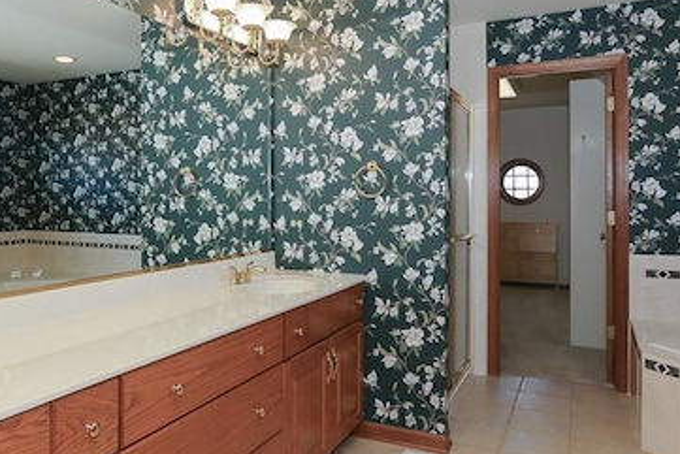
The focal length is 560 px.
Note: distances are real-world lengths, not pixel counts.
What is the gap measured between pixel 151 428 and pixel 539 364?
3.38 metres

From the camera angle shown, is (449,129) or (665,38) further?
(665,38)

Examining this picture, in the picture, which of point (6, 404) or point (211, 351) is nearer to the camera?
point (6, 404)

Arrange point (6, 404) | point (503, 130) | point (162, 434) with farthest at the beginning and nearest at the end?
point (503, 130) → point (162, 434) → point (6, 404)

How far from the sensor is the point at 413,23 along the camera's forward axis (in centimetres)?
269

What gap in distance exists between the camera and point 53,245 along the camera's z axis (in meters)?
1.82

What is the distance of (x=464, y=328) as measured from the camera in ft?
12.5

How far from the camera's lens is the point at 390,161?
2.77 metres

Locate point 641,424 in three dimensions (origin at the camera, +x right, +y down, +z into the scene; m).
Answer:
(1.47, 0.97, 2.98)

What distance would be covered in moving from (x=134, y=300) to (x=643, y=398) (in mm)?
2441

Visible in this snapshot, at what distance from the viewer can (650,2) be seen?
344 centimetres

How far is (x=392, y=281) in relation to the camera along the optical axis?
9.21 feet

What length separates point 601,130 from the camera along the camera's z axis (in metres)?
4.26

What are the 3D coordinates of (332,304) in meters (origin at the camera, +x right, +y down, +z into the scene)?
(-0.04, 0.33, 2.48)

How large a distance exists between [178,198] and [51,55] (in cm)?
76

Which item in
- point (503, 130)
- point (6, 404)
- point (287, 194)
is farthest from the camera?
point (503, 130)

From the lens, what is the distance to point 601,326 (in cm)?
451

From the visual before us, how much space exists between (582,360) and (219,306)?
3.18 metres

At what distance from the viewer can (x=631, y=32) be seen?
3.49 m

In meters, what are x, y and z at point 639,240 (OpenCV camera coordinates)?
(1.76, 0.07, 3.52)

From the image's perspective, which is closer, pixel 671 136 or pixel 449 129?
pixel 449 129

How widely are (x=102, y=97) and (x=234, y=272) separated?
0.98 meters

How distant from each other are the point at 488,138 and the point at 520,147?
14.3 feet
